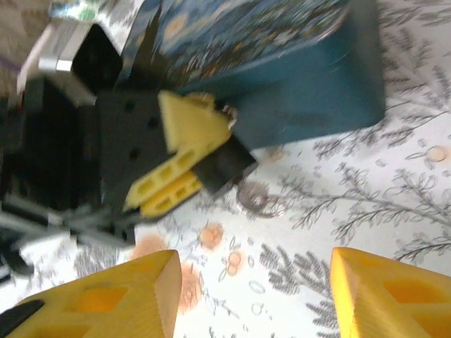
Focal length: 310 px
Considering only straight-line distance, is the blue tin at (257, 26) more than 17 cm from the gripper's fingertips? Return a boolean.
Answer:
false
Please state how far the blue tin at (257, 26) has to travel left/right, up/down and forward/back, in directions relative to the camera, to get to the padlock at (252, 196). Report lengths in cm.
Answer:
left by 0.3 cm / down by 9.1 cm / forward by 5.9 cm
